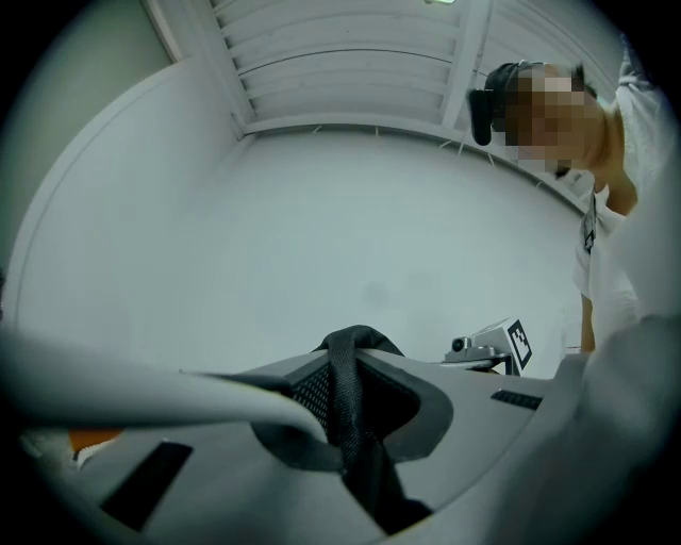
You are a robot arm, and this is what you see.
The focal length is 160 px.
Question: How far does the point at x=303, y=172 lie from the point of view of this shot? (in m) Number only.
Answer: 1.010

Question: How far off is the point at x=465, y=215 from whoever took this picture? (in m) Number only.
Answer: 0.815

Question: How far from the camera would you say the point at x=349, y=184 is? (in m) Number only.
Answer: 0.938

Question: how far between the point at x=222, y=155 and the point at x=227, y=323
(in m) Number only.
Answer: 1.503

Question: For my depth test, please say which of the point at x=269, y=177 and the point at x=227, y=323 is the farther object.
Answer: point at x=269, y=177

